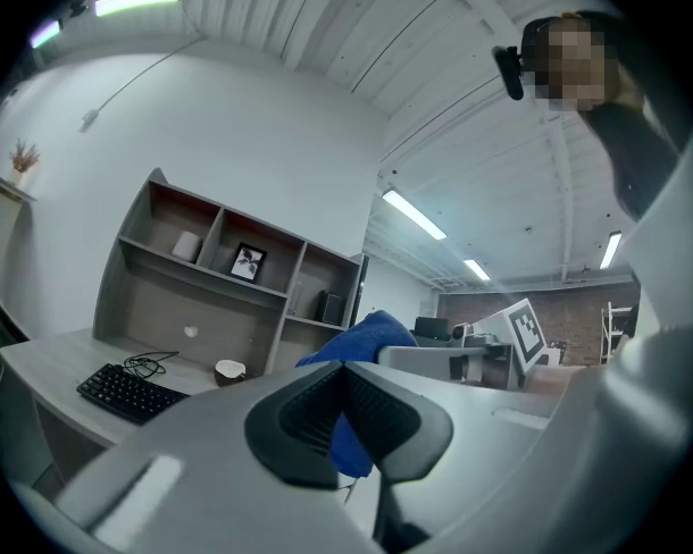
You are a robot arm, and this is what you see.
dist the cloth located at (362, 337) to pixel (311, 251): 58 cm
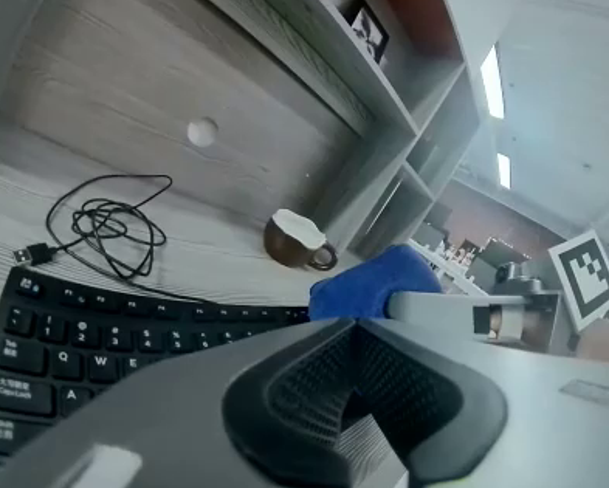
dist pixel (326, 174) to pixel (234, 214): 22 cm
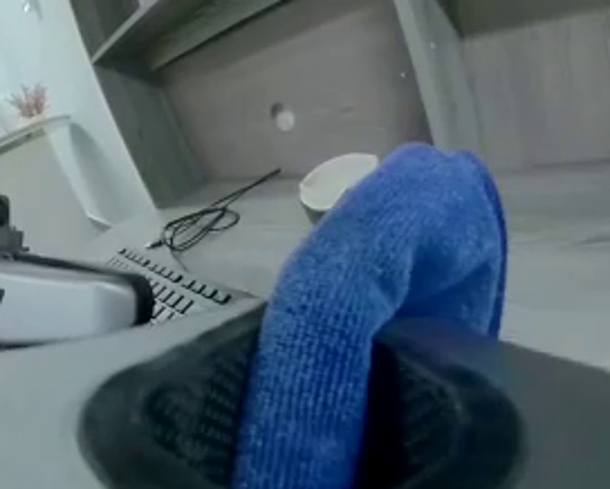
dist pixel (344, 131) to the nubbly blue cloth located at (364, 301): 43 cm
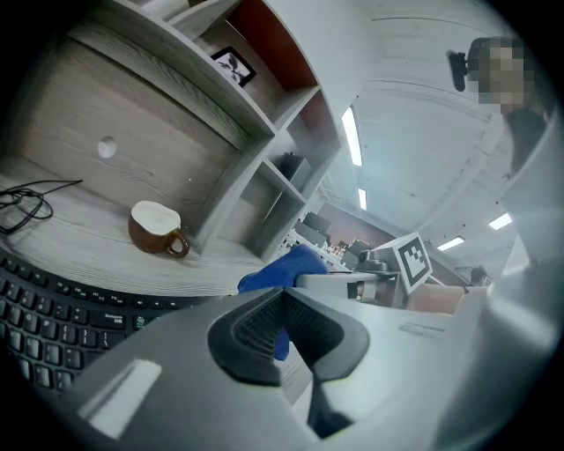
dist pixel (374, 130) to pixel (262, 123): 254 cm
